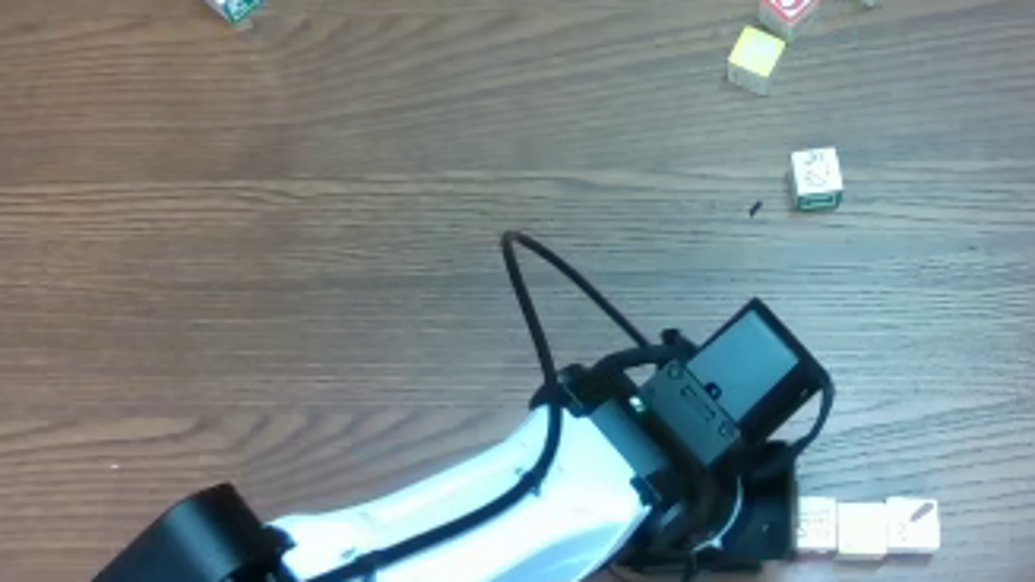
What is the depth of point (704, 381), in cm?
68.2
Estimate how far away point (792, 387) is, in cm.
69.8
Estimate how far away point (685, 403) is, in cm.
68.1
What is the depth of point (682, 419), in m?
0.680
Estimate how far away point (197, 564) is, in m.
0.443
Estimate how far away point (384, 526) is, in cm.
49.7
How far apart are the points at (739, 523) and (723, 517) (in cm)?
2.5
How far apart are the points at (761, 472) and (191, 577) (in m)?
0.398
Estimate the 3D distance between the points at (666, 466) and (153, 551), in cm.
23.4
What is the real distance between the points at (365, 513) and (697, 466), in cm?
17.8
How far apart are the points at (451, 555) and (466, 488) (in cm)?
3.5
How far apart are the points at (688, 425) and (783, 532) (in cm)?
12.4
